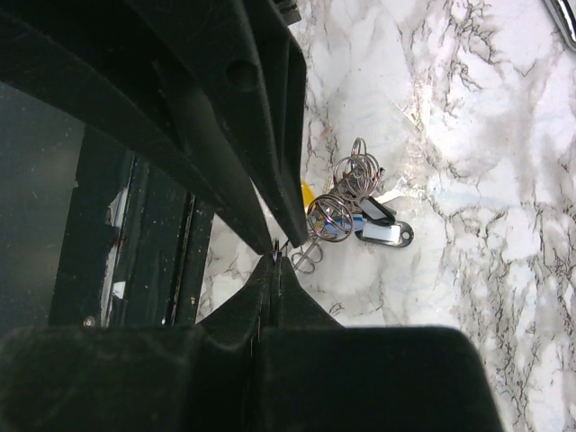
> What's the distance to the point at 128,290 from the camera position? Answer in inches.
Somewhere near 13.3in.
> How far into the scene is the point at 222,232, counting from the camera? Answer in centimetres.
Roughly 32.5cm.
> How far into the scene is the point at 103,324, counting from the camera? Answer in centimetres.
Roughly 33.3cm.
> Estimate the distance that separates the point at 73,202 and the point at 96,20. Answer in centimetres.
32.1cm or so.
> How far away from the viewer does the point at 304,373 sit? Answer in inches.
The depth is 1.2in.
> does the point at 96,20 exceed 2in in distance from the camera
yes
